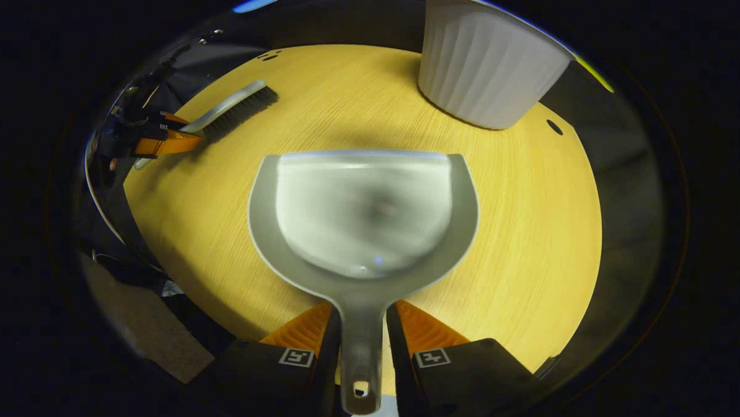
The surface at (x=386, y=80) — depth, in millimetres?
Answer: 281mm.
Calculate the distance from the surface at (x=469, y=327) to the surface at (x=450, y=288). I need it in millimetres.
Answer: 63mm.
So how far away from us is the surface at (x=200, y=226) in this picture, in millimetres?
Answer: 189mm.
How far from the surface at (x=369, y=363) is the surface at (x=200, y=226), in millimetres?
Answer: 265mm.
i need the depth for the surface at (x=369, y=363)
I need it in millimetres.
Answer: 93mm.
